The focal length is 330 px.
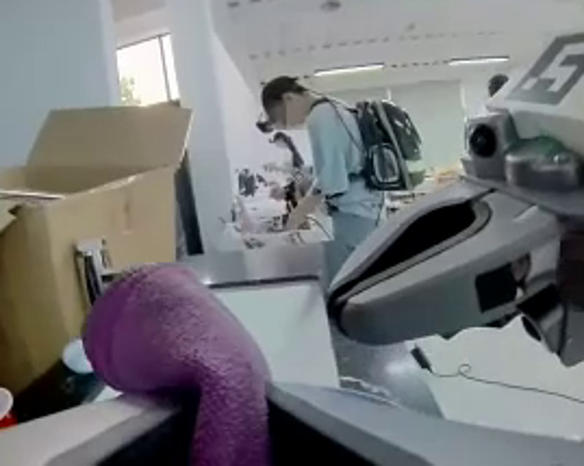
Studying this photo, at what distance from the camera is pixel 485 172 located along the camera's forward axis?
167mm

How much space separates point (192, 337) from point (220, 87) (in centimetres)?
198.8

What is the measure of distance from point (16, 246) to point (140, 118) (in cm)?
70.0

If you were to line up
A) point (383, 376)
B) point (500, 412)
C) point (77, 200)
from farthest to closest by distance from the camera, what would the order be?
1. point (500, 412)
2. point (77, 200)
3. point (383, 376)

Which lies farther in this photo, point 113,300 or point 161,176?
point 161,176

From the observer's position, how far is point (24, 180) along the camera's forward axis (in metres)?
0.842

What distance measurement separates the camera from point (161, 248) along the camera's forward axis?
0.806 metres

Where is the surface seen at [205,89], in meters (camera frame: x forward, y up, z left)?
(1.765, 0.844, 0.487)

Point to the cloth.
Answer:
(220, 441)

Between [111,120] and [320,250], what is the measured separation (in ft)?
2.600

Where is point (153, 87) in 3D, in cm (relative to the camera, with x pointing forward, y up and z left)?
(323.4, 164.6, 150.6)

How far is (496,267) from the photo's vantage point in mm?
125

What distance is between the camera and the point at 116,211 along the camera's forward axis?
22.95 inches

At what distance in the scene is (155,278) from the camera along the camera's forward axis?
0.103 metres

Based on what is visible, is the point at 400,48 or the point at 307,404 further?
the point at 400,48

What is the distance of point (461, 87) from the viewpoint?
4824 mm

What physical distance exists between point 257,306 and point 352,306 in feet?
1.601

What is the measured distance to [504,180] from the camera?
0.510ft
